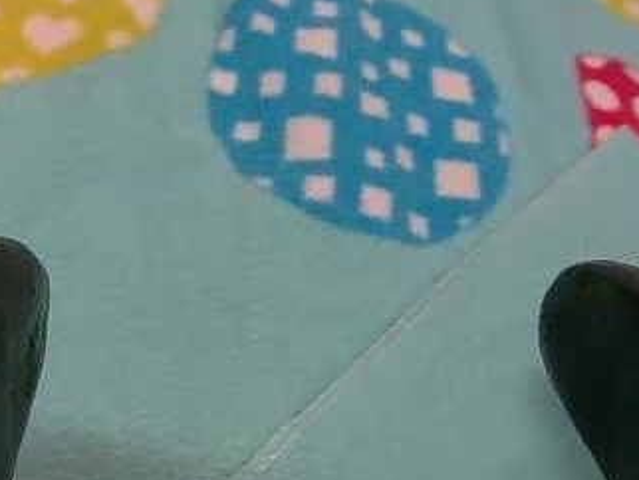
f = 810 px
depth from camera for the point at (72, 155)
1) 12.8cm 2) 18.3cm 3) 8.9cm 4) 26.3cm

4)

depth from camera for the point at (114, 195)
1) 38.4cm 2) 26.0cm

2)

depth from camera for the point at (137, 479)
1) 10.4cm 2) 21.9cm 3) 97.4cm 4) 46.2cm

2)

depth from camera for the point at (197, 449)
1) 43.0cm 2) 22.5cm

2)

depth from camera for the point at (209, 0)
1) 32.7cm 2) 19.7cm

1)

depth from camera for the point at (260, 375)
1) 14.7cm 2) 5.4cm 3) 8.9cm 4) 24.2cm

4)

